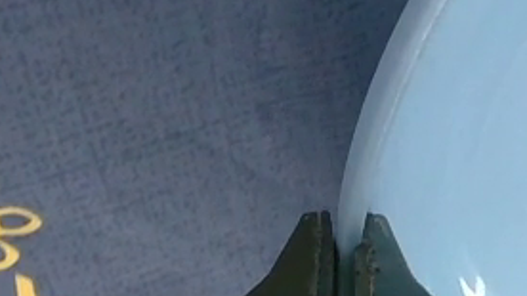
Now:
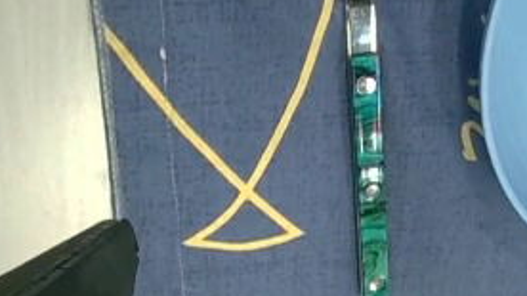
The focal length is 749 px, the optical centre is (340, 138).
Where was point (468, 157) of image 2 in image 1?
out of view
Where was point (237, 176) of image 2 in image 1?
out of view
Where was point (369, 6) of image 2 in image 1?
out of view
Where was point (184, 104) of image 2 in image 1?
out of view
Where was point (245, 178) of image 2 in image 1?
out of view
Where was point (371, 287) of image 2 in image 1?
out of view
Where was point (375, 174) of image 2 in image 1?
out of view
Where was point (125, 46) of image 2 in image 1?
out of view
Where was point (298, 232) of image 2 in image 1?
out of view
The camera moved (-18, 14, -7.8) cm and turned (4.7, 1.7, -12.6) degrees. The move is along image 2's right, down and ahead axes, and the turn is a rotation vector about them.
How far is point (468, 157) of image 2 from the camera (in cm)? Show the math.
In image 1: out of view, so can't triangulate
Depth ≈ 32.0 cm
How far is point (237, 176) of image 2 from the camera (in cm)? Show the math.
In image 1: out of view, so can't triangulate
Depth ≈ 29.3 cm
